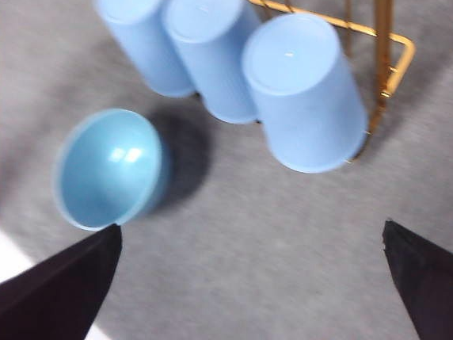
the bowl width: 122mm
